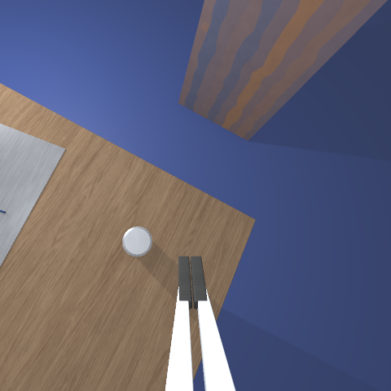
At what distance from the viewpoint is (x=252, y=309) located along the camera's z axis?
131.8cm

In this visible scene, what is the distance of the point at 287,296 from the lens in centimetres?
139.2

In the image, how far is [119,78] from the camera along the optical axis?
1467 mm

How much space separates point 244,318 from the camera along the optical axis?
1295 mm

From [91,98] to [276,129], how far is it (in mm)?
1333

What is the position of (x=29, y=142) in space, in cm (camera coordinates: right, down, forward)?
(-40.8, -13.1, 48.9)

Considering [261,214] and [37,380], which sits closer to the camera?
[37,380]

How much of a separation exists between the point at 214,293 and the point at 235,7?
3.484 ft

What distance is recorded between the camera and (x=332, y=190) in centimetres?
166.6

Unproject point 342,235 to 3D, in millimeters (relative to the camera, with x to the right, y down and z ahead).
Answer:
(994, 270, 1594)

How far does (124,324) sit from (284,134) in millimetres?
1642

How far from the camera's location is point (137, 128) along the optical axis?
4.636 feet

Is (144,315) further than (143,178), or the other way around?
(143,178)

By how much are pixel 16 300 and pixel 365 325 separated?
1872 mm

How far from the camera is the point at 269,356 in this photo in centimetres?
128.0

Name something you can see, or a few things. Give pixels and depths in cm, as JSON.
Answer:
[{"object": "can", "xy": [137, 241], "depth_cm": 37.5}]

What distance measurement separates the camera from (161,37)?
1.635 metres
